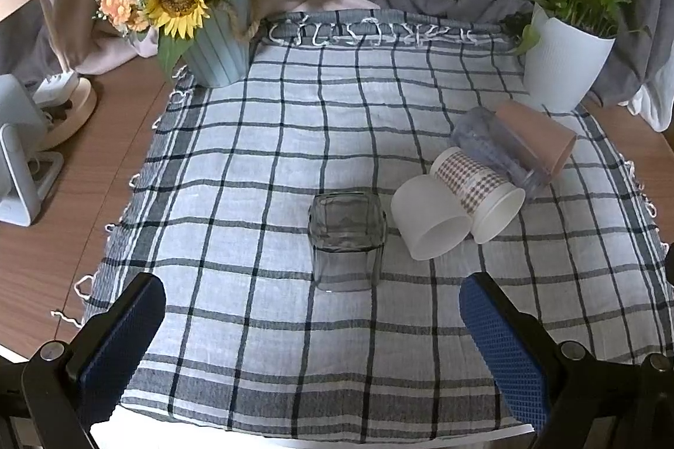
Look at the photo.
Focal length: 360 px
[INFO] camera-nearest of the cloth @ (256, 350) and the white plant pot @ (565, 65): the cloth
[INFO] camera-to-patterned paper cup @ (490, 199) distance: 309 millimeters
[INFO] width of the frosted white cup @ (431, 220) in scene: 62 millimeters
[INFO] depth at the frosted white cup @ (431, 220): 302 millimeters
